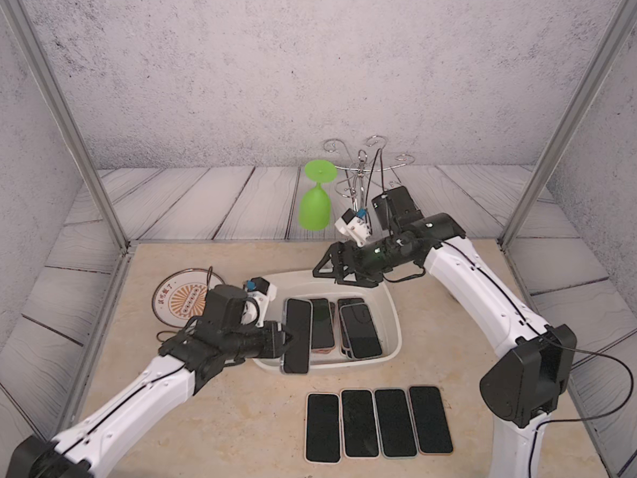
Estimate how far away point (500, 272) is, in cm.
116.4
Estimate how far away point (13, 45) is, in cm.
80.5
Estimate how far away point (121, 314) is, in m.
1.079
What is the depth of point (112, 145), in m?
1.030
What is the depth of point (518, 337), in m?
0.506
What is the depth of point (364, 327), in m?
0.989
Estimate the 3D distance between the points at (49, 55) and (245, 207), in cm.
56.8
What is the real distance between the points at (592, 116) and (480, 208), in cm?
34.4
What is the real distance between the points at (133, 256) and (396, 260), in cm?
83.6
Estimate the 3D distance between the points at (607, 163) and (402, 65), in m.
0.490
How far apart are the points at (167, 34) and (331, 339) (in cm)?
76.0
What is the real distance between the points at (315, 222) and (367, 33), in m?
0.417
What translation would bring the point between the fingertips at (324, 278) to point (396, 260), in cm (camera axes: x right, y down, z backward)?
11.8, -3.4, 11.1
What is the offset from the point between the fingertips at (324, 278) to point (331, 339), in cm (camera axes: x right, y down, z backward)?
3.1, 15.1, -16.3
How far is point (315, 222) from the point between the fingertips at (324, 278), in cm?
22.8
